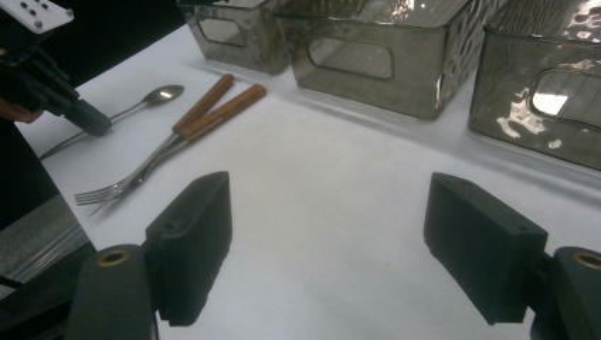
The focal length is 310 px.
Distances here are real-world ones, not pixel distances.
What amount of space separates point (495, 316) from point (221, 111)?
0.284m

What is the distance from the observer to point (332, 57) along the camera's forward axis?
26.1 centimetres

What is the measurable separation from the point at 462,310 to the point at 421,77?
0.502 feet

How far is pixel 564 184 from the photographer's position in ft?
0.603

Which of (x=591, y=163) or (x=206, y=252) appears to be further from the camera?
(x=591, y=163)

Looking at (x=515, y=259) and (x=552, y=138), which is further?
(x=552, y=138)

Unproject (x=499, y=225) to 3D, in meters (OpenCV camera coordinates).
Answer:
(0.045, 0.013, 0.069)

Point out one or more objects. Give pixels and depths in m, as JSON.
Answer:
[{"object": "spoon", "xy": [159, 94], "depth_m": 0.379}, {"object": "forks", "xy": [223, 112], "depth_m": 0.309}]

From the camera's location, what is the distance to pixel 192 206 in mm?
76

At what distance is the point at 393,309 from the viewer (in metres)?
0.161

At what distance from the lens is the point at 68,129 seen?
382 millimetres

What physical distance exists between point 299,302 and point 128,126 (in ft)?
0.964

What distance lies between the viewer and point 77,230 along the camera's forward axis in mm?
1122

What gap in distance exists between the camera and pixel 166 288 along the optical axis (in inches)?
2.65

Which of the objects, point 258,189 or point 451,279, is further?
point 258,189

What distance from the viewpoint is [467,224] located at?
0.080m

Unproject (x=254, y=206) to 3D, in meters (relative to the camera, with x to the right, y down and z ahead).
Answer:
(-0.034, 0.027, 0.230)

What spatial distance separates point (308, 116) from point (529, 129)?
0.168 m
